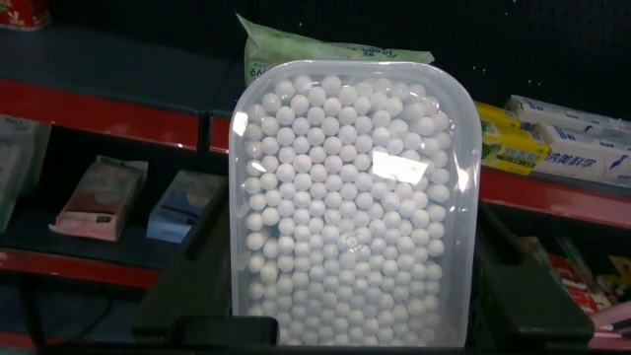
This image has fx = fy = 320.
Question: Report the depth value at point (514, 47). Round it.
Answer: 0.57 m

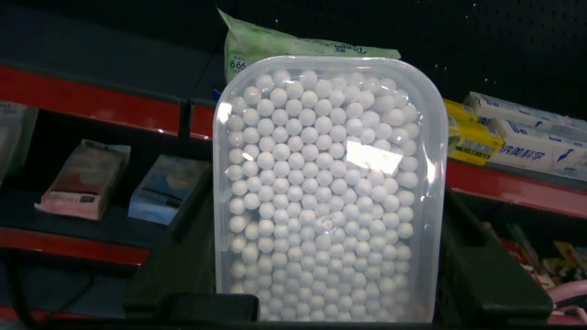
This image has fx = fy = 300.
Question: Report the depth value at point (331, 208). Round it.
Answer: 0.10 m

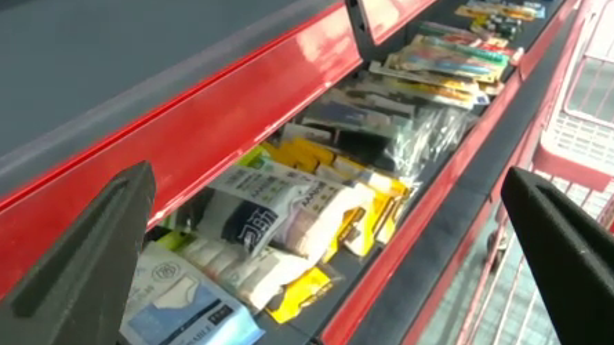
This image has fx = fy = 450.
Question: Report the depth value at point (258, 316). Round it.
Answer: 0.58 m

